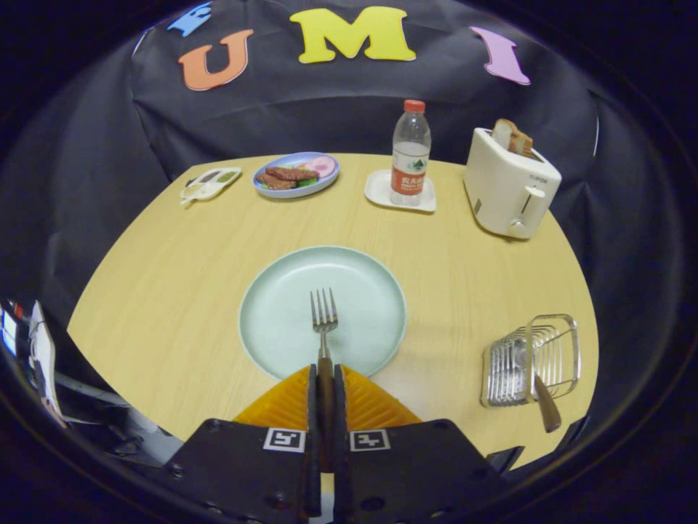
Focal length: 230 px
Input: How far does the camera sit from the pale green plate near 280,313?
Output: 29.3cm
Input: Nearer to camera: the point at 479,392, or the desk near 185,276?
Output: the point at 479,392
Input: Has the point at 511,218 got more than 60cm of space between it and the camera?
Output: no
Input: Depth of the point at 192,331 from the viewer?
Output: 27.5cm
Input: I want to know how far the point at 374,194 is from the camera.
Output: 46.1cm
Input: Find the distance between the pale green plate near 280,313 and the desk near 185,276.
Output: 21.9cm
